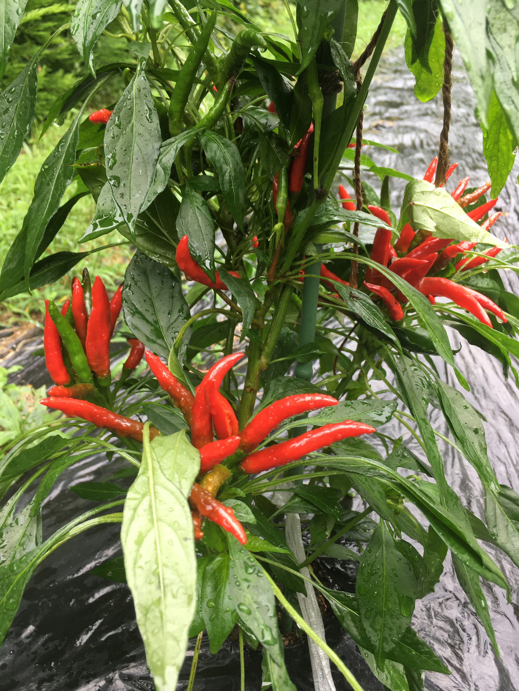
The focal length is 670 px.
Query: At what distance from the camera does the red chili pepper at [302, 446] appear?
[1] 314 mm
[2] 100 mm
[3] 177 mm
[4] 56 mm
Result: [1] 314 mm
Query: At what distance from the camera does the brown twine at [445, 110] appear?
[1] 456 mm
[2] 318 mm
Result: [2] 318 mm
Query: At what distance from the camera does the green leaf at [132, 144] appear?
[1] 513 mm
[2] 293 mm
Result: [2] 293 mm
